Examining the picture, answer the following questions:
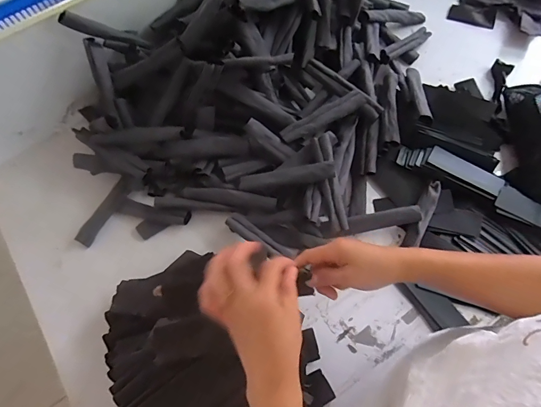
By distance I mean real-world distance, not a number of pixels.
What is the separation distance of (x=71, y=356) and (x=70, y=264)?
0.171 metres

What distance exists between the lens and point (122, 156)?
0.730 m

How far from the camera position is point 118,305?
628 millimetres

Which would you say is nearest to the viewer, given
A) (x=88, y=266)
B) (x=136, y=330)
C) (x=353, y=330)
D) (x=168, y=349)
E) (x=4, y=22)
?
(x=168, y=349)

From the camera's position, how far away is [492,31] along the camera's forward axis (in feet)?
3.020

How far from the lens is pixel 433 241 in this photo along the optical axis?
2.267 ft

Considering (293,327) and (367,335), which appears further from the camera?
(367,335)

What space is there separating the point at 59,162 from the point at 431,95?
86.3cm

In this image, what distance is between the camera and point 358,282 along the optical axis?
0.446m

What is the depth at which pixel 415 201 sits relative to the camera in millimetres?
727

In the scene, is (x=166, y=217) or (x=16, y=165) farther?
(x=16, y=165)

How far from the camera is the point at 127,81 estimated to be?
2.395 feet

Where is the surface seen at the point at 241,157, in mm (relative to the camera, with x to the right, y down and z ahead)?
(-58, -93, 744)

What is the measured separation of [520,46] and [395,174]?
1.728ft

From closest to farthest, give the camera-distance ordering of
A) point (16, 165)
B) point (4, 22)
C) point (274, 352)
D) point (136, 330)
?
point (274, 352) < point (136, 330) < point (16, 165) < point (4, 22)

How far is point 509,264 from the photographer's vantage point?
1.338 ft

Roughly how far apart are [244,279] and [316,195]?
0.345m

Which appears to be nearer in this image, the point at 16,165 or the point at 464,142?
the point at 464,142

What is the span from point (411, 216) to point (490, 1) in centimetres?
70.5

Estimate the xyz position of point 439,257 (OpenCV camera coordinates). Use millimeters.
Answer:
(201, 64, 427)

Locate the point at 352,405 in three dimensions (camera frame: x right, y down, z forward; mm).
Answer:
(136, 334, 604)

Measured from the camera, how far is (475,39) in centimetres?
92.2

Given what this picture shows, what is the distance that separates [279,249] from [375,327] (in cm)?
22.2
